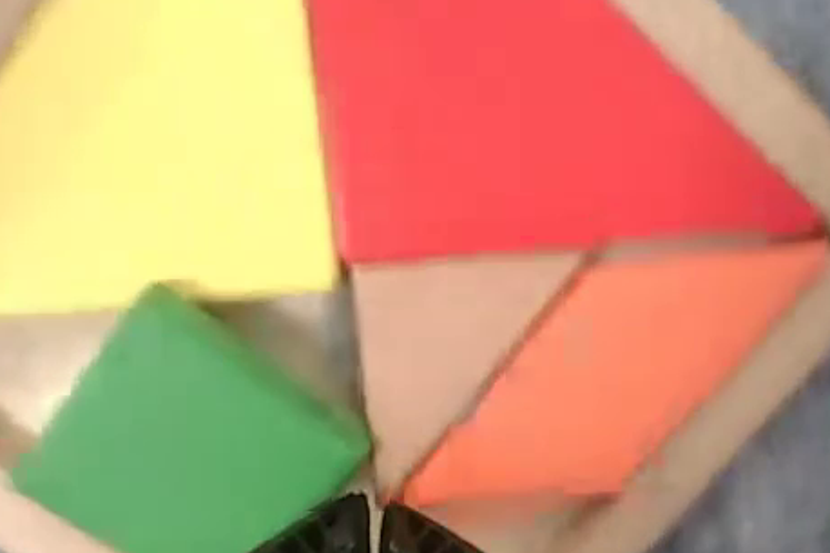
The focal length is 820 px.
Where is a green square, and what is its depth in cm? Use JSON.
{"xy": [183, 450], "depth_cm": 11.3}
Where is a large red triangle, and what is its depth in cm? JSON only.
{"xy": [504, 115], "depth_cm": 11.2}
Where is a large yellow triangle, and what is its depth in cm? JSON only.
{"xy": [138, 149], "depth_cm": 11.0}
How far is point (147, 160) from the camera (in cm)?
11.0
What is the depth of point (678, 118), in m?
0.11
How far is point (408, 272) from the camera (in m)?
0.12
